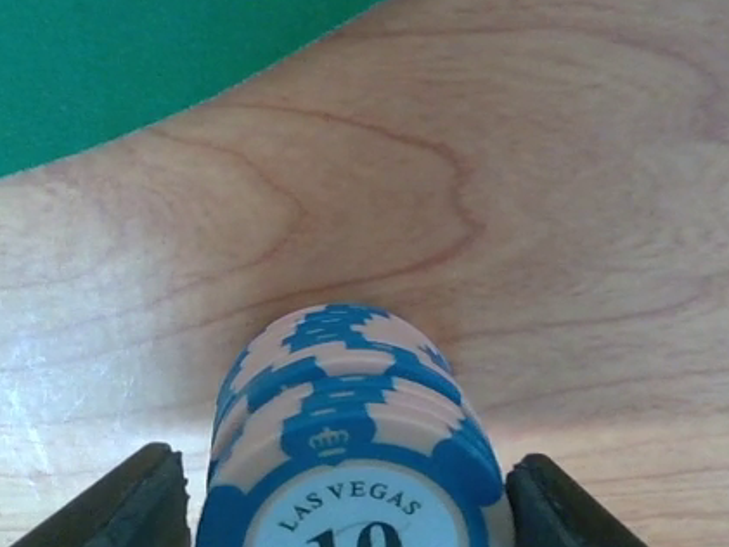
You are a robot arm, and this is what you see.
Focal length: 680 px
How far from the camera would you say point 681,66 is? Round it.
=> 11 centimeters.
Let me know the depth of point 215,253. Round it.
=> 11 centimeters.
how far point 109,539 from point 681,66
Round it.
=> 10 centimeters.
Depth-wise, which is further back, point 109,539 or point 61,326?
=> Point 61,326.
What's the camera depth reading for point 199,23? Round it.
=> 10 centimeters.
